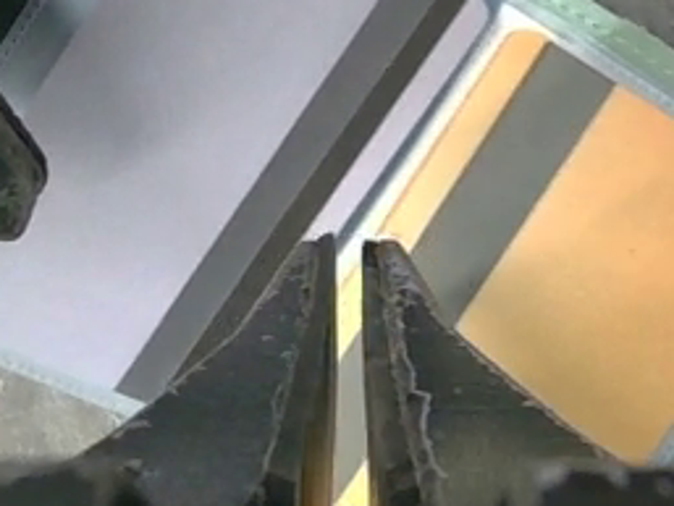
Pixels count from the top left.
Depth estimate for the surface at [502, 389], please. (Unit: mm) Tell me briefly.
96 mm.

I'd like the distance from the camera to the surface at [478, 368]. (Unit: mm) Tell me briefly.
It's roughly 100 mm from the lens.

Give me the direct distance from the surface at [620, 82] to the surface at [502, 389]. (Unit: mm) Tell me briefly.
Somewhere around 92 mm.

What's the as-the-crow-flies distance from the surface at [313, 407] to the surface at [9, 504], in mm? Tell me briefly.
Roughly 58 mm in a straight line.

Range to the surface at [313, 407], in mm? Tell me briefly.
I'd say 92 mm.

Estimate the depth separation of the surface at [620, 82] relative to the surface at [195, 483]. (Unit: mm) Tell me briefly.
by 99 mm

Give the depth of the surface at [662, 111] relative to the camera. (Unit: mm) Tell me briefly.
Somewhere near 172 mm.

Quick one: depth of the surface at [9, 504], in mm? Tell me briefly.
Estimated at 34 mm.

